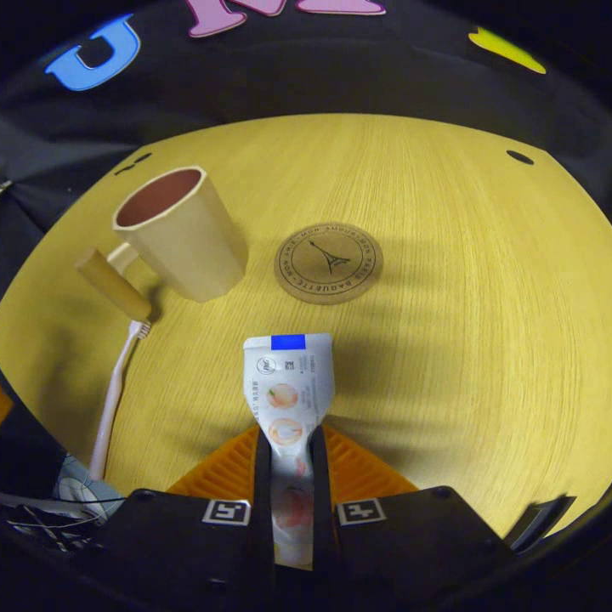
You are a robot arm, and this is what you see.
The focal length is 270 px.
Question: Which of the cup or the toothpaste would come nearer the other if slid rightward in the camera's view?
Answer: the cup

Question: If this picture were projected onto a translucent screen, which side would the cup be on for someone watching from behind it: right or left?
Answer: right

